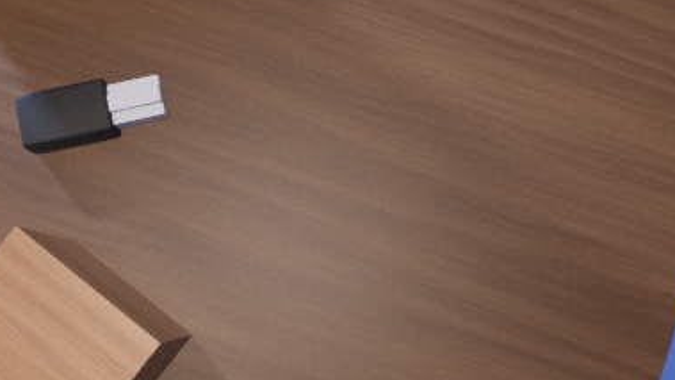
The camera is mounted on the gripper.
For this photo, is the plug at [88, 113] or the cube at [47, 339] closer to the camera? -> The cube is in front.
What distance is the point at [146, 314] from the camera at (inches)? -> Roughly 7.6 inches.
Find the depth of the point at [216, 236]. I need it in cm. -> 21.9 centimetres from the camera.
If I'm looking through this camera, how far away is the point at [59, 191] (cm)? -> I'd say 22.0 centimetres.
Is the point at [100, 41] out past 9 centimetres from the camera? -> Yep
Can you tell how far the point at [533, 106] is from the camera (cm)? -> Its depth is about 22.7 centimetres.
